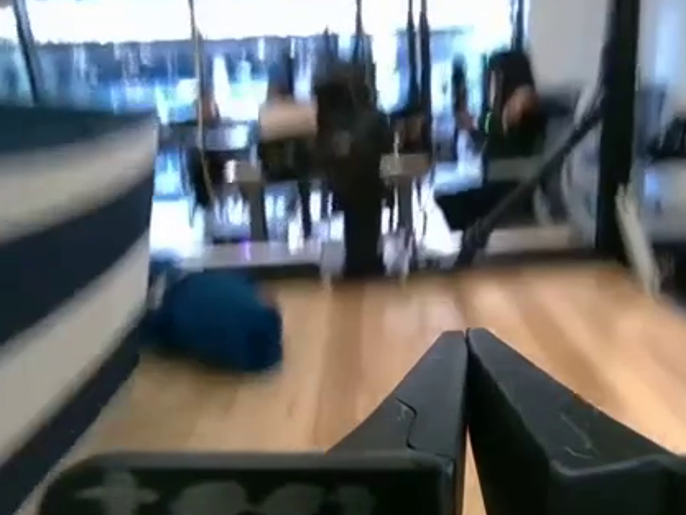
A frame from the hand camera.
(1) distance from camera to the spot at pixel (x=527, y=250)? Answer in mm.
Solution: About 784 millimetres
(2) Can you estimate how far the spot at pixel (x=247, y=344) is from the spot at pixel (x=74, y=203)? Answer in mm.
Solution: About 254 millimetres
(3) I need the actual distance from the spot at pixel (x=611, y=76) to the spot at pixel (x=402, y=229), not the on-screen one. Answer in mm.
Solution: About 358 millimetres
